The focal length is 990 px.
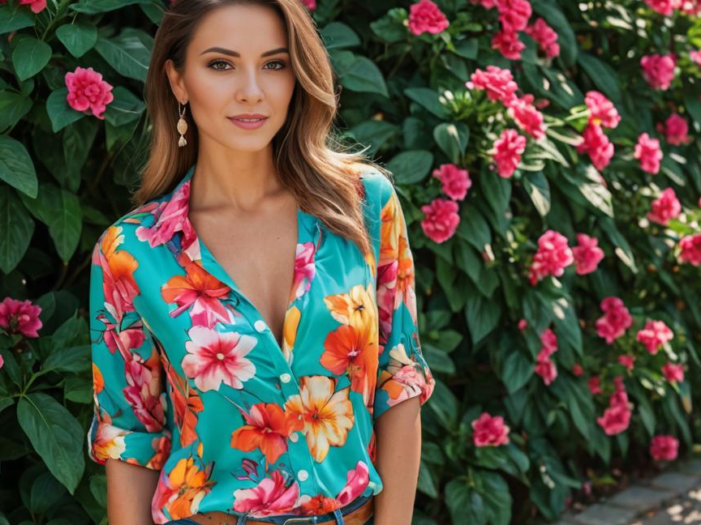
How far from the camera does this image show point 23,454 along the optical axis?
8.05 feet

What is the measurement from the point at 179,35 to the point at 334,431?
2.69 ft

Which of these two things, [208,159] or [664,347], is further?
[664,347]

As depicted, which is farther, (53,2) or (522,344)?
(522,344)

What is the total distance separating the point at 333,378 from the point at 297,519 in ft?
0.85

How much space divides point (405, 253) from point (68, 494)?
1.14 metres

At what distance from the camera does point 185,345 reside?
5.80ft

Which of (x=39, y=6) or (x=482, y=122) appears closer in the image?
(x=39, y=6)

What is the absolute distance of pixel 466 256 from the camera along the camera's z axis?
3129 mm

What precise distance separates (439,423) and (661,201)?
1248 mm

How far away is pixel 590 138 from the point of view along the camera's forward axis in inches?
131

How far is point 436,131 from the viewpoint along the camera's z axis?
3020 mm

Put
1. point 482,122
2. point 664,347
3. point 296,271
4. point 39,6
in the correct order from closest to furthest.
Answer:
1. point 296,271
2. point 39,6
3. point 482,122
4. point 664,347

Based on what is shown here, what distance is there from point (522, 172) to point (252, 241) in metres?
1.49

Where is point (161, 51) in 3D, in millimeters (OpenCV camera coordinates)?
(-377, -422, 1976)

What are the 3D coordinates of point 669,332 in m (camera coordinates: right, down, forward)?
(1.19, 0.26, 3.68)

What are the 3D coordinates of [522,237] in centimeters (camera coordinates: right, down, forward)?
(56, -8, 321)

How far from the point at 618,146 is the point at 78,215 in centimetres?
216

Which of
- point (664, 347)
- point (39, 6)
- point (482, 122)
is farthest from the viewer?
point (664, 347)

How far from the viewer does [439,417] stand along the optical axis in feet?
10.5

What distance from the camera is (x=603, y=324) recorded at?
363 cm

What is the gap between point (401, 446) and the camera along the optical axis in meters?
1.92

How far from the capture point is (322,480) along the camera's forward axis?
1767 millimetres
